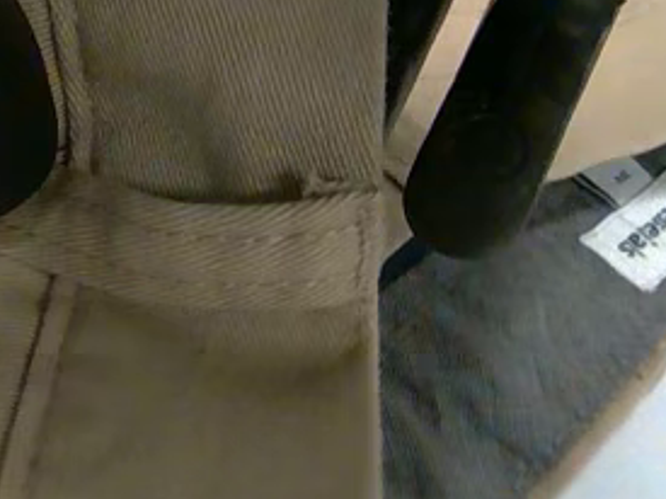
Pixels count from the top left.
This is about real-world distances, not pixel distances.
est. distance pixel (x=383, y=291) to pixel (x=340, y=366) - 6.4 centimeters
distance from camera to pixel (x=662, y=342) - 20.4 centimeters
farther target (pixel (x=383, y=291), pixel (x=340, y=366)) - Pixel (x=383, y=291)
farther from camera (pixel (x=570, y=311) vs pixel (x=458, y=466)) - Pixel (x=570, y=311)
